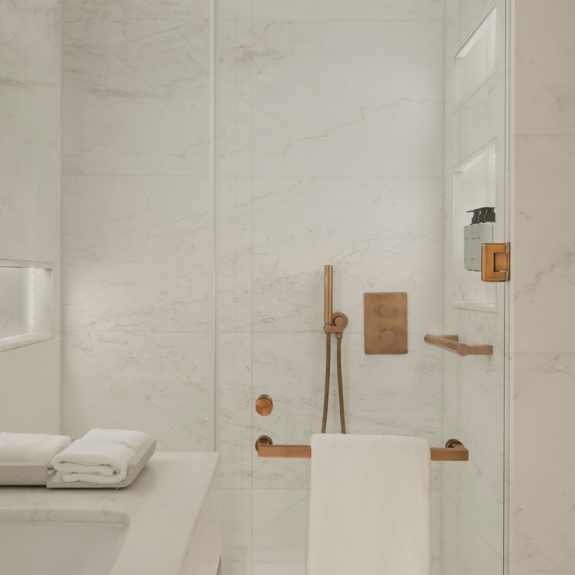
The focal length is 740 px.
| range the soap dispenser bottle at pixel (x=478, y=236) to the brass grab bar at pixel (x=305, y=450) | 0.87 metres |
| the soap dispenser bottle at pixel (x=478, y=236) z-depth | 2.36 metres |
| depth of the brass shower hose at pixel (x=339, y=382) | 2.30 metres |
| the coiled metal hose at pixel (x=327, y=380) camera distance | 2.30 metres |
| camera depth of the brass grab bar at pixel (x=305, y=450) | 2.30 metres |
| depth reading for the brass shower valve plate at pixel (x=385, y=322) | 2.30 metres |
